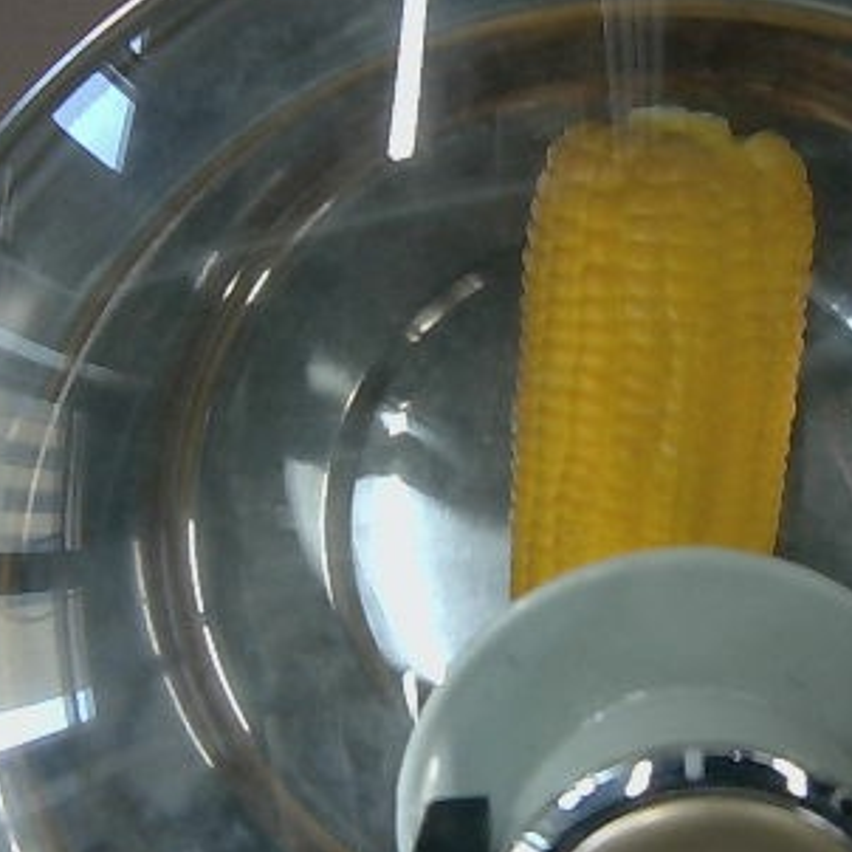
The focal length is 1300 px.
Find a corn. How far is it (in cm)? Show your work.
Pixel: (672, 227)
Endpoints: (519, 347), (797, 366)
Apparent size = √((797 − 519)² + (366 − 347)²) = 279 px
True size ≈ 4.9 cm
Depth = focal length × true size / apparent size = 1300 × 4.9 / 279 = 22.8 cm
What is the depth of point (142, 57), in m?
0.17
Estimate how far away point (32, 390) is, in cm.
19.4
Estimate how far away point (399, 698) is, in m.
0.28
